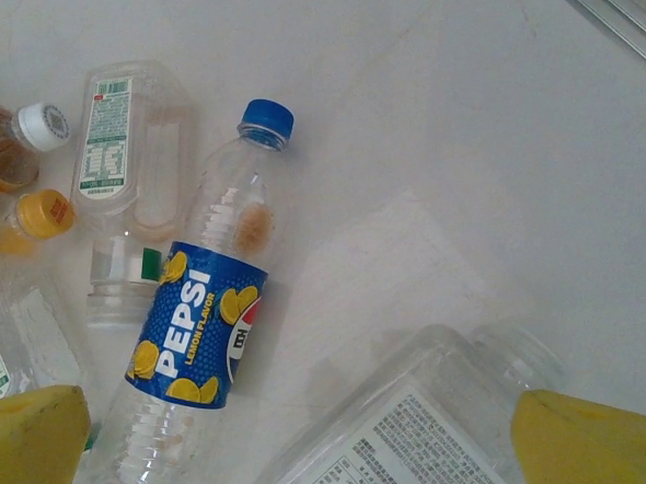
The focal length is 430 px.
Input: Which way is the white printed label located at (405, 441) from the gripper, left or right? Use a full sentence.
Output: Horizontally, the white printed label located at (405, 441) is offset from the gripper to the right.
Input: How far in front of the tool tip does the white printed label located at (405, 441) sit along the gripper's pointing direction, ignoring sideways offset, in millimetres? Use a full sentence.
Output: The forward offset of the white printed label located at (405, 441) from the gripper's fingertips along the gripper's axis is 62 millimeters.
Input: Please tell me if, in the camera image, the end effector must shift up or down to be aimed at the white printed label located at (405, 441). Use a full sentence.
Output: In this camera frame, the fingers aim at the white printed label located at (405, 441) once they move down.
